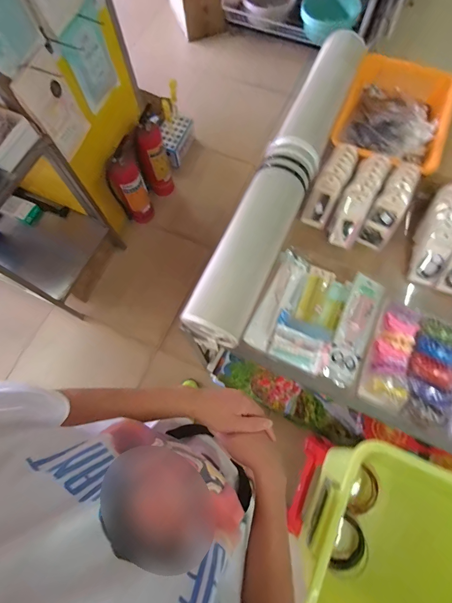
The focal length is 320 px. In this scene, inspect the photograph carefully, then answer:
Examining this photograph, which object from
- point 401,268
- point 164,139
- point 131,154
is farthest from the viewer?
point 164,139

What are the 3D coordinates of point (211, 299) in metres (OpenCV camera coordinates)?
(-0.034, -0.004, 0.734)

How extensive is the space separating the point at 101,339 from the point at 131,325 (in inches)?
9.85

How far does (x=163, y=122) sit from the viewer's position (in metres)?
2.036

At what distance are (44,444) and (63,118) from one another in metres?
1.296

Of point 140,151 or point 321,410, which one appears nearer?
point 321,410

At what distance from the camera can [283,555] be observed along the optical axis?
415mm

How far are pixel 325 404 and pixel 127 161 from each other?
148.9 cm

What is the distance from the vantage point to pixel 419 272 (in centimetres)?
89.1

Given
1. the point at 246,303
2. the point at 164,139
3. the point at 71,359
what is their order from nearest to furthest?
the point at 246,303 < the point at 71,359 < the point at 164,139

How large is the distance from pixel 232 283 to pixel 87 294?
1.361m

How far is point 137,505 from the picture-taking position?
11.42 inches

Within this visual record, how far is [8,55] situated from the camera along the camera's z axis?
0.931m

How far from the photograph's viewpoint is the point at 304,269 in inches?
34.61

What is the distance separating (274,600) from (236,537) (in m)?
0.088

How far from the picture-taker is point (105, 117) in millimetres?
1486

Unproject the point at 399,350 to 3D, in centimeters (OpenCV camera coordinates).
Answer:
(42.1, 11.8, 77.0)

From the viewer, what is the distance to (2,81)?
40.58 inches

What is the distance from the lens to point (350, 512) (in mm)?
947

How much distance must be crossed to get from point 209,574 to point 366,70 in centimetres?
150.2

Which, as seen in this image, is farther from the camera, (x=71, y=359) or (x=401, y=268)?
(x=71, y=359)

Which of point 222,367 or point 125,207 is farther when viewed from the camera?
point 125,207

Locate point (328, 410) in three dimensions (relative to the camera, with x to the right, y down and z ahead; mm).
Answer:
(432, 458, 1329)
